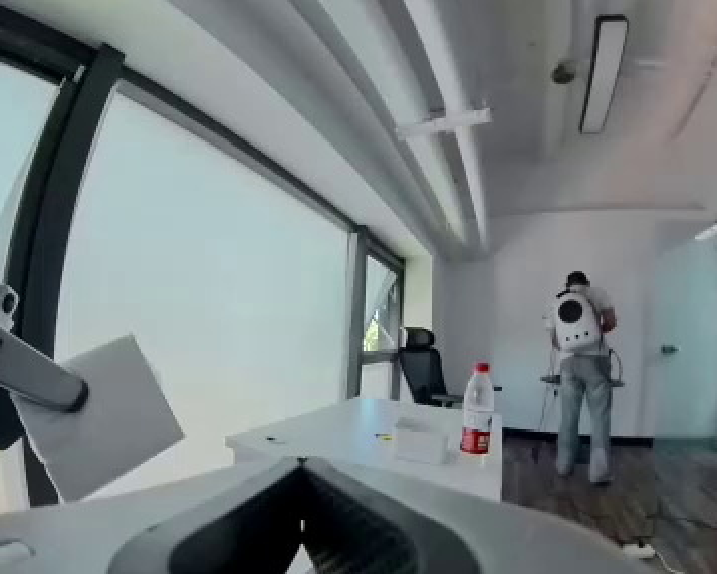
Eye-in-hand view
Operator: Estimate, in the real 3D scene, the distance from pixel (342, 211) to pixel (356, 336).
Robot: 0.78 m
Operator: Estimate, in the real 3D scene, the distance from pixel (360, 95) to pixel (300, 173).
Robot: 0.45 m
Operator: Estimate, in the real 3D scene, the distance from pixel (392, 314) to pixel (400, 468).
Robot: 2.21 m
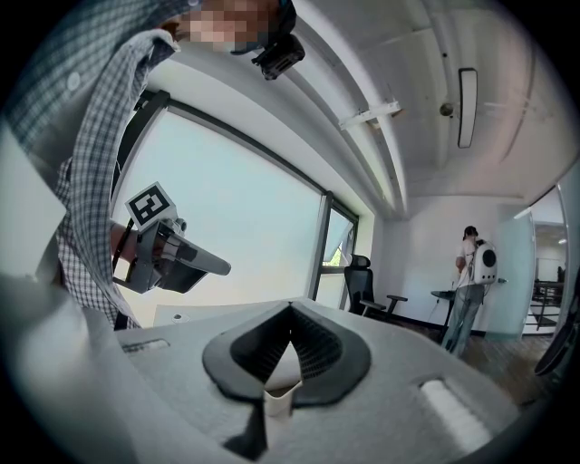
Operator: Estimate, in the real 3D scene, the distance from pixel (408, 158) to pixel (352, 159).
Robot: 2.13 m
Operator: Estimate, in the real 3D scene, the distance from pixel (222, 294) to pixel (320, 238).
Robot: 1.06 m
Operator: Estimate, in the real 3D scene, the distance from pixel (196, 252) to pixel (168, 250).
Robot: 0.04 m
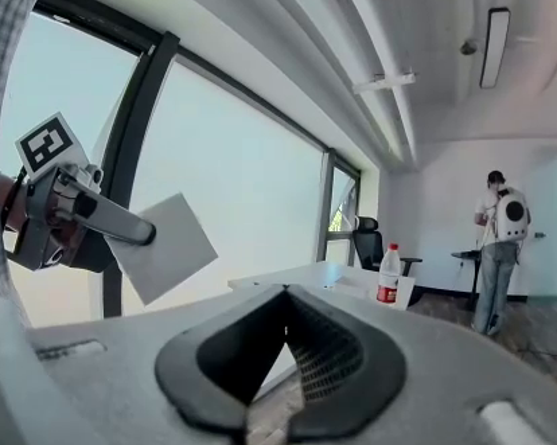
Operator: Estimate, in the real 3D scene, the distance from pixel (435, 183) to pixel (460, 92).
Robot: 1.57 m
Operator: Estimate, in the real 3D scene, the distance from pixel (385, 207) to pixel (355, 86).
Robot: 2.23 m
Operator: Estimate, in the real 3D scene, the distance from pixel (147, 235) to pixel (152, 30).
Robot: 1.04 m
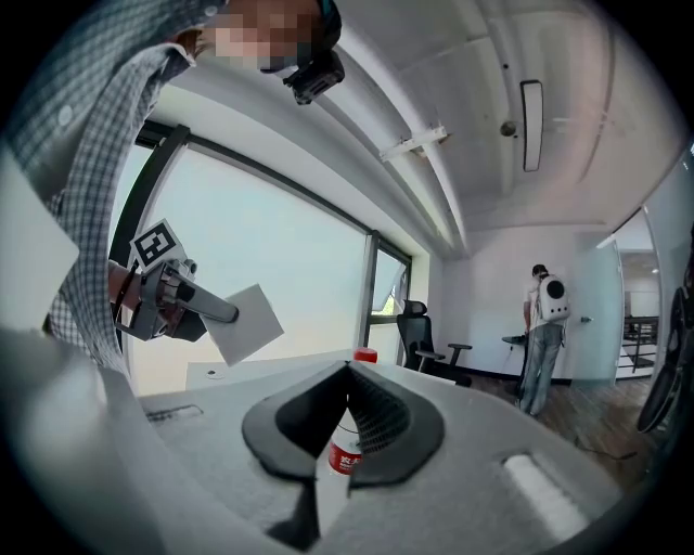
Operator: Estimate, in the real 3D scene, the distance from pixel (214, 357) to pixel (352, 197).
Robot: 1.33 m
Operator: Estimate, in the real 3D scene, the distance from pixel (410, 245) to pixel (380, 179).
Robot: 0.91 m
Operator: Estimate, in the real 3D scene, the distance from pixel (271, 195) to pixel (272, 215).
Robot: 0.14 m
